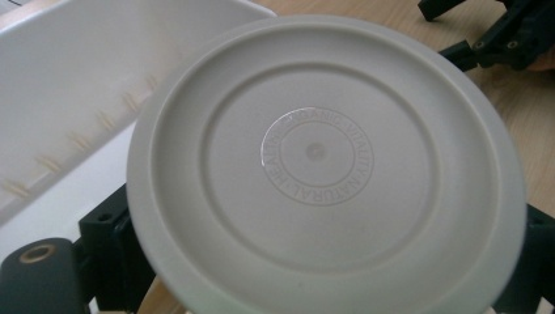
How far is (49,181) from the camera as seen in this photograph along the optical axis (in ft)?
0.675

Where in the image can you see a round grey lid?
(327, 162)

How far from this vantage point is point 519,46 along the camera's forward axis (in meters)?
0.185

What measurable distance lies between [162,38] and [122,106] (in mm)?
64

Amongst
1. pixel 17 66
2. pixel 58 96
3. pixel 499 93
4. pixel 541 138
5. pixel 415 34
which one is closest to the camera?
pixel 17 66

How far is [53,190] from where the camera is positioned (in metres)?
0.206

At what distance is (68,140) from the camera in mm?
208

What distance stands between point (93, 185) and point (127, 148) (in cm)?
3.6

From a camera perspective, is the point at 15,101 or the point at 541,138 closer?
the point at 15,101

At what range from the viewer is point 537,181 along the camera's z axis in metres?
0.195

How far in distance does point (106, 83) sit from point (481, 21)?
35.6 cm

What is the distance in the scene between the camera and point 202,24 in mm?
197

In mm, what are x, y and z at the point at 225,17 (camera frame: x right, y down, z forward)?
(-32, -88, 179)

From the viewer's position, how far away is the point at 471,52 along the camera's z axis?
20.8 cm

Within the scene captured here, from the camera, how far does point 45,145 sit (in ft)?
0.648

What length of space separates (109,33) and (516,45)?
0.276 metres

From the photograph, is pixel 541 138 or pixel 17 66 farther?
pixel 541 138

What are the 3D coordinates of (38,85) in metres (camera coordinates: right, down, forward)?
(-0.152, -0.045, 0.179)
